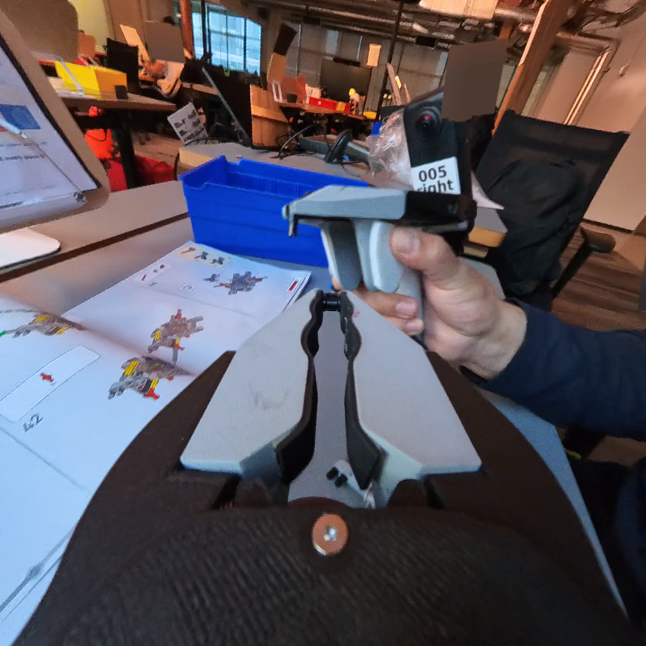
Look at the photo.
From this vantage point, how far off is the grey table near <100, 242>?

The estimated depth of the grey table near <100, 242> from the camera is 439 millimetres.

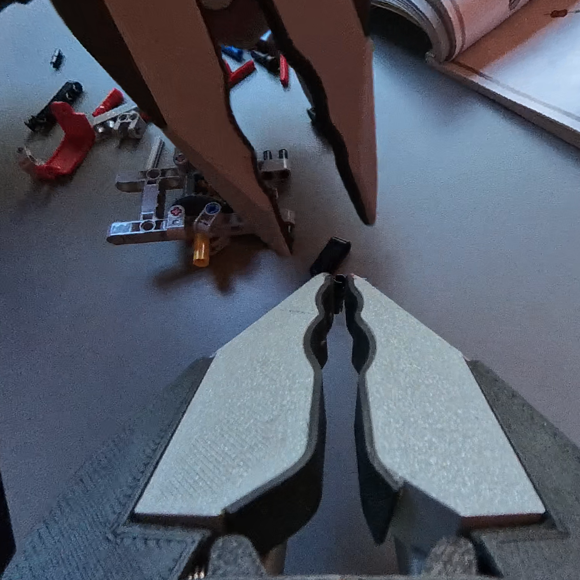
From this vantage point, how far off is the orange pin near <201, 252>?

The estimated depth of the orange pin near <201, 252> from the camera is 200 millimetres.

